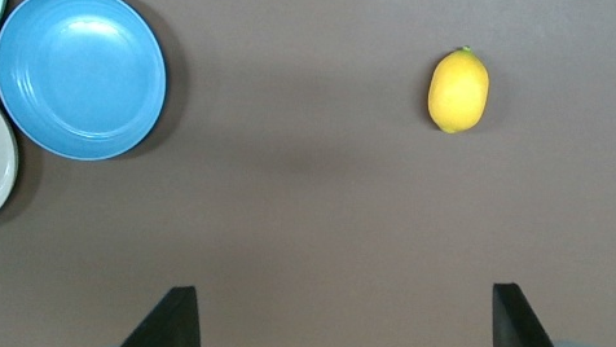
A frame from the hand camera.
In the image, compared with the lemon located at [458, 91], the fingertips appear lower.
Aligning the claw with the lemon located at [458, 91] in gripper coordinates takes 9.6 centimeters to the right and 3.7 centimeters up.
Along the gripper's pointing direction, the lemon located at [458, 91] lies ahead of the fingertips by 36.0 centimeters.
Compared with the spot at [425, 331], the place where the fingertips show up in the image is higher.
